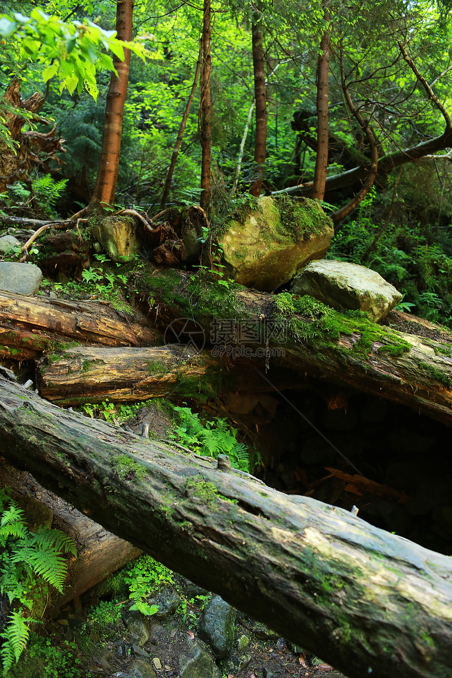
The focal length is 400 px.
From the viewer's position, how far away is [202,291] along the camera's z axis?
5926mm

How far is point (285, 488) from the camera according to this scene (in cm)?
684

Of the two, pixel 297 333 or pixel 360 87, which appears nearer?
pixel 297 333

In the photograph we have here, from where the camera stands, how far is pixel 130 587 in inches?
149

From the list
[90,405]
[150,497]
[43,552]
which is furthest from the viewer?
[90,405]

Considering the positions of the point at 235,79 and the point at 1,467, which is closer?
the point at 1,467

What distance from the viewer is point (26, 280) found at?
5.65m

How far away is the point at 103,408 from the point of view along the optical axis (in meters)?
5.06

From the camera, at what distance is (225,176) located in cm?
969

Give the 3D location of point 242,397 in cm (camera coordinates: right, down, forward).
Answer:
(26, 94, 652)

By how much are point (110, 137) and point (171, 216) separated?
1.80 m

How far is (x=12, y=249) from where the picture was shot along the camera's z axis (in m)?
6.35

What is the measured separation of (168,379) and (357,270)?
123 inches

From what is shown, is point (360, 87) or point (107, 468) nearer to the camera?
point (107, 468)

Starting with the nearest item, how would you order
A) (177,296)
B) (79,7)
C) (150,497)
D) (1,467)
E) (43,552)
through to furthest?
(150,497)
(43,552)
(1,467)
(177,296)
(79,7)

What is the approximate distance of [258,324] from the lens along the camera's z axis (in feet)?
18.0

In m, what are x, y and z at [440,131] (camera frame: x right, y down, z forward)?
(4.82, -4.68, 9.10)

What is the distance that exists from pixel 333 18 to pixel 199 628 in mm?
8332

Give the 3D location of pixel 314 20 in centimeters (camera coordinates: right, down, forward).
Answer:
(132, -475, 604)

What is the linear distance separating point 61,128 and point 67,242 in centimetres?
530

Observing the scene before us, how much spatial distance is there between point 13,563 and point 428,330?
5.69 metres

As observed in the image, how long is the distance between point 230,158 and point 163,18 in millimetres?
3874

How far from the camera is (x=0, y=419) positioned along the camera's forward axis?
3361mm
